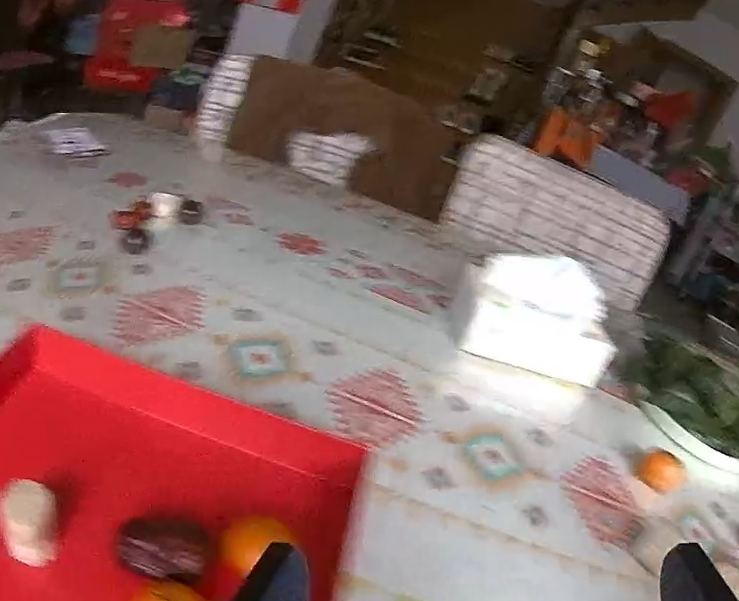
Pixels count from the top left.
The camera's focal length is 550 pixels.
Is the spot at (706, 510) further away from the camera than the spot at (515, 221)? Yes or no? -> no
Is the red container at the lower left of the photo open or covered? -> The red container is open at the top, so its contents are visible.
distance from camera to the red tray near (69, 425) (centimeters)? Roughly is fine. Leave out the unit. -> 28
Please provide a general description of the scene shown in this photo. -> The photo shows a table with a patterned covering, on which various items rest, including a red tray holding several objects, a white box and a small orange fruit. Light-coloured checked chair backs stand at the far side of the table, one of them with brown fabric over it. The background is a cluttered room, and the image is somewhat blurred.
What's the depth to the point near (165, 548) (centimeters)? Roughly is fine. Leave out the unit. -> 21
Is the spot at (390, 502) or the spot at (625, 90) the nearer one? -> spot at (390, 502)
